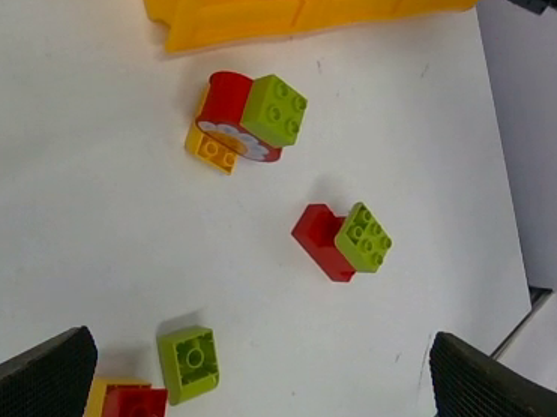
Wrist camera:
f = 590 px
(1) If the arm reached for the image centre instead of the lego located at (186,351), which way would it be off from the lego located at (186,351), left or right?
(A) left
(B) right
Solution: (B) right
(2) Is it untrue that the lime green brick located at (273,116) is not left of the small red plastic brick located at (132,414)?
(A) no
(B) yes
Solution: (A) no
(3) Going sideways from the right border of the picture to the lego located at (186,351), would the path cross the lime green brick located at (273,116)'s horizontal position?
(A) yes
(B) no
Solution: (A) yes
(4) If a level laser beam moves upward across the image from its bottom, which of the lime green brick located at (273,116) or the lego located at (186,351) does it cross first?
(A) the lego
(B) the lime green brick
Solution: (A) the lego
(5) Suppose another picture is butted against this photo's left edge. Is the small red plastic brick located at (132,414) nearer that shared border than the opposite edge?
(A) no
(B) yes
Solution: (B) yes
